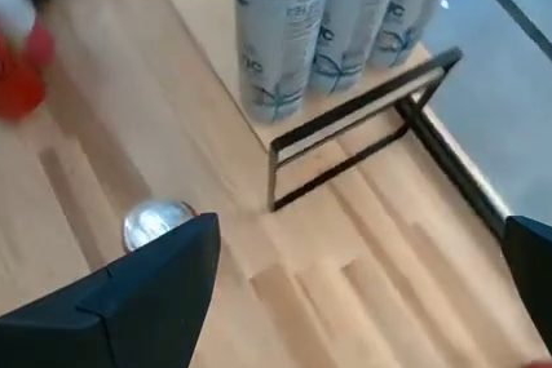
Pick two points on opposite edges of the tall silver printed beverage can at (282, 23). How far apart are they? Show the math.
Actual size ≈ 5.1 cm
Edges: (237, 26), (319, 21)
Apparent size = √((319 − 237)² + (26 − 21)²) = 82 px
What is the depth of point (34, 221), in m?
0.440
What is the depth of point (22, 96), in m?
0.455
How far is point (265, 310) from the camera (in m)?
0.443
